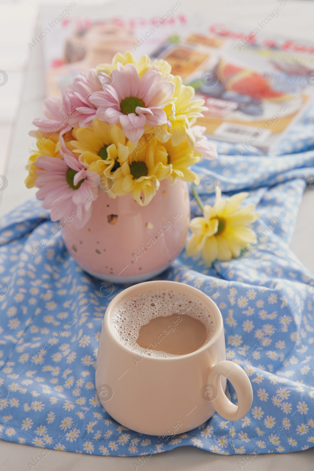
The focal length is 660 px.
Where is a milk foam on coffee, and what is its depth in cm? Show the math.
Location: (154, 310)
Edges: (111, 324), (208, 308)
Size in pixels = sqrt((208 - 111)^2 + (324 - 308)^2) = 98 px
True size ≈ 7.6 cm
Depth = focal length * true size / size in pixels = 660 * 7.6 / 98 = 51.2 cm
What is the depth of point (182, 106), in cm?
53.4
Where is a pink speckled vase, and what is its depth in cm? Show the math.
Location: (131, 235)
Edges: (75, 258), (189, 210)
Size in pixels = sqrt((189 - 75)^2 + (258 - 210)^2) = 124 px
True size ≈ 10.5 cm
Depth = focal length * true size / size in pixels = 660 * 10.5 / 124 = 55.9 cm
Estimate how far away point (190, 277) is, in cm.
59.2
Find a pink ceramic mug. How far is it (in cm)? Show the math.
Location: (167, 377)
Edges: (97, 361), (252, 395)
Size in pixels = sqrt((252 - 97)^2 + (395 - 361)^2) = 159 px
True size ≈ 11.2 cm
Depth = focal length * true size / size in pixels = 660 * 11.2 / 159 = 46.5 cm
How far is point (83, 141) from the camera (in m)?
0.521
